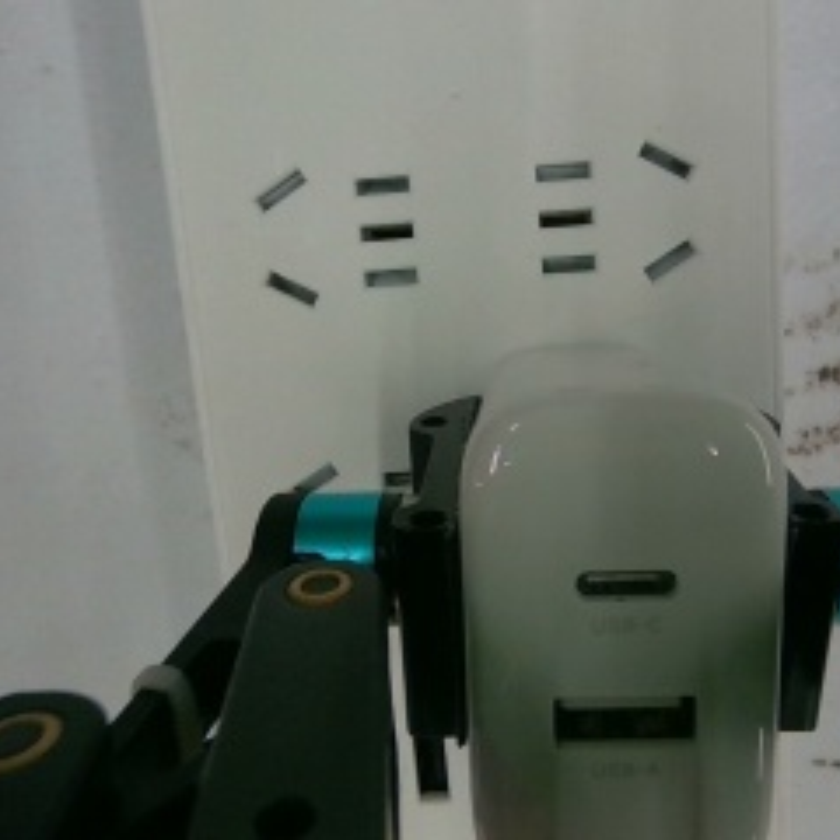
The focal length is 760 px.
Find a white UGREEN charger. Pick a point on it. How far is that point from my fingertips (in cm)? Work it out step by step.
Where the fingertips would meet: at (566, 477), depth ≈ 11.2 cm
White UGREEN charger: at (624, 474), depth ≈ 7.2 cm
Ahead = object depth − fingertip depth = 7.2 − 11.2 = -4.0 cm
Right of the fingertips ≈ 0.2 cm
Down from the fingertips ≈ -0.3 cm
Distance = √(ahead² + right² + down²) = √((-4.0)² + 0.2² + (-0.3)²) = 4.0 cm
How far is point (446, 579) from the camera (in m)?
0.079
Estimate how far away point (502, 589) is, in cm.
7.5
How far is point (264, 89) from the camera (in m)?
0.103
